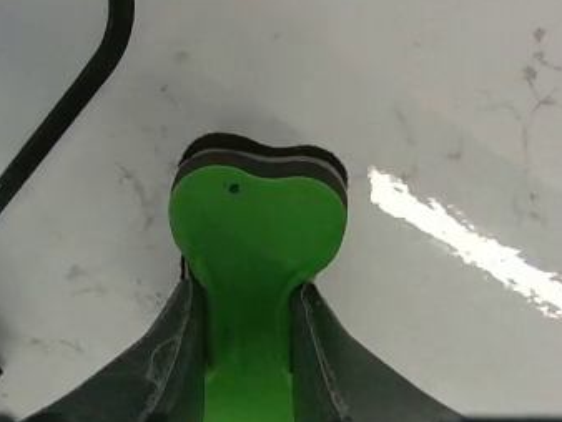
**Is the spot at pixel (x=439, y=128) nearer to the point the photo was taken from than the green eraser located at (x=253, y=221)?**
no

